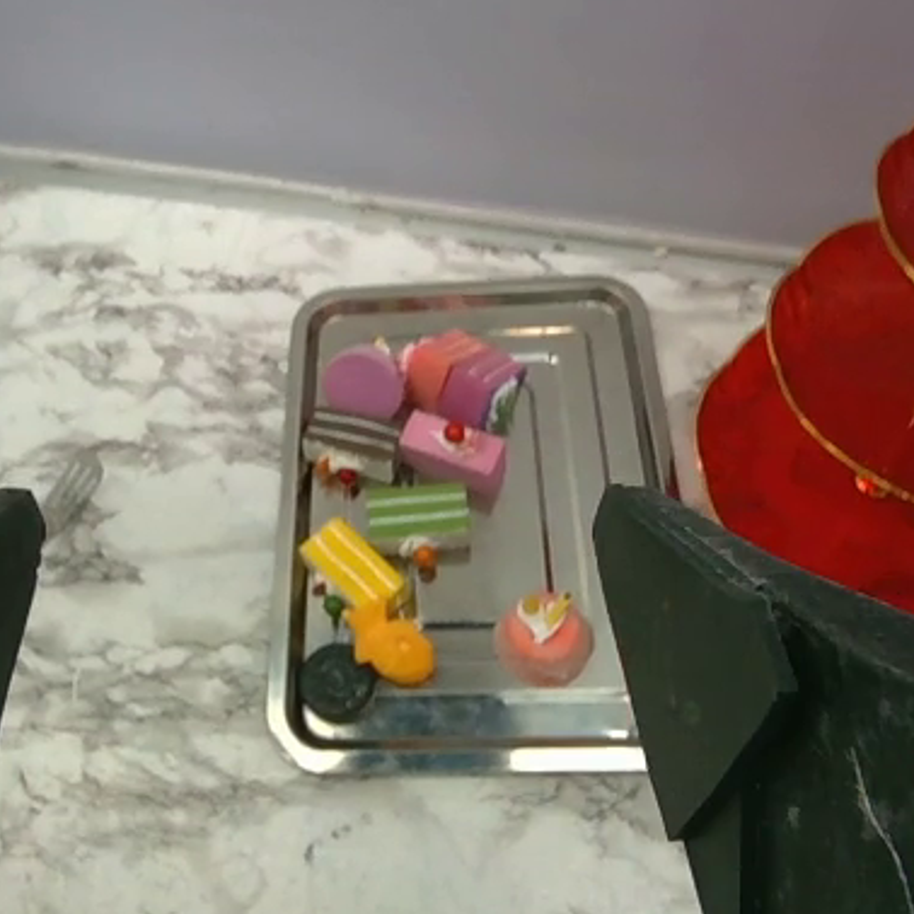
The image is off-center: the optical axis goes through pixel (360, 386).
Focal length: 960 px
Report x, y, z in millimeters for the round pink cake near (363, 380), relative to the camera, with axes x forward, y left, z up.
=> [644, -3, 4]
